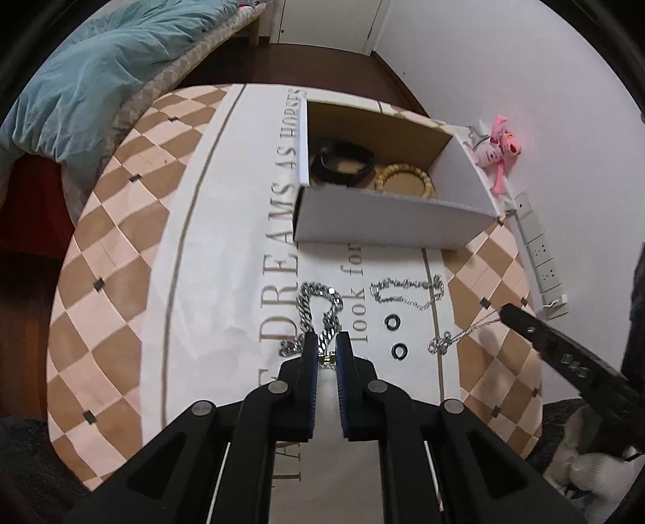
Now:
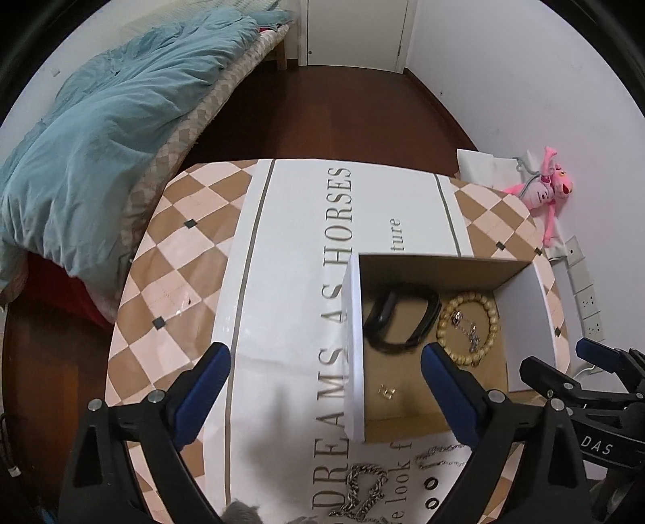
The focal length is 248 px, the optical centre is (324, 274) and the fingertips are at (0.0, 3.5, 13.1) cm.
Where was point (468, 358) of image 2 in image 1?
[405, 195]
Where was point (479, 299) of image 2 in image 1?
[413, 170]
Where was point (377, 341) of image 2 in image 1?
[320, 171]
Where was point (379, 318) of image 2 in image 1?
[322, 150]
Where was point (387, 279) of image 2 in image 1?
[329, 135]
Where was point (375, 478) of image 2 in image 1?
[329, 302]
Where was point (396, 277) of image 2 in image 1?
[337, 136]
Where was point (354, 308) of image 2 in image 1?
[301, 130]
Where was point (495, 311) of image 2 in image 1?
[429, 180]
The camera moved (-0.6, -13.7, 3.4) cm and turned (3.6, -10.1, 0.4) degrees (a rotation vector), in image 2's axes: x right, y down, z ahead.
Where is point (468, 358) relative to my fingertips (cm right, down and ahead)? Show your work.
Match in image 1: (405, 195)
Lens distortion: too large to triangulate
Estimated depth ≈ 19.3 cm
Right of the camera ≈ 13.4 cm
Down from the camera ≈ 7.8 cm
Offset = (right, down, depth) - fingertips = (13.4, 7.8, 19.3) - (0.0, 3.5, 13.1) = (13.4, 4.3, 6.2) cm
Between the fingers? no
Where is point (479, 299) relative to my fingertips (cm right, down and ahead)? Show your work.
Match in image 1: (413, 170)
Lens distortion: too large to triangulate
Estimated depth ≈ 22.0 cm
Right of the camera ≈ 16.1 cm
Down from the camera ≈ 2.6 cm
Offset = (right, down, depth) - fingertips = (16.1, 2.6, 22.0) - (0.0, 3.5, 13.1) = (16.1, -0.9, 8.9) cm
Between the fingers? no
